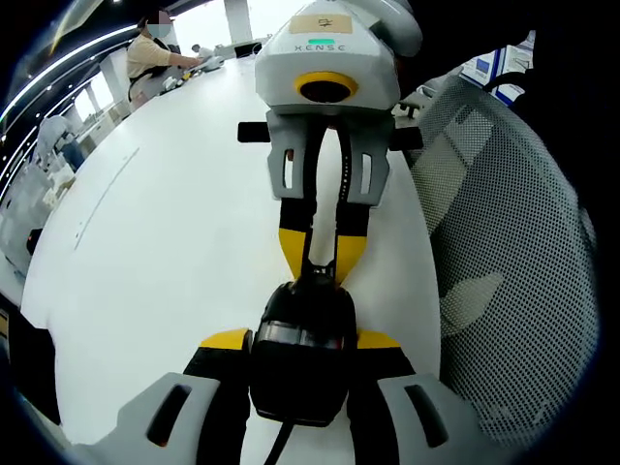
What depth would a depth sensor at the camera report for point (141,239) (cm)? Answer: 20.6 cm.
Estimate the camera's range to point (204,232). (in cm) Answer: 20.7 cm.
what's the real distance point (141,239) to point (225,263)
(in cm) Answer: 14.1 cm.
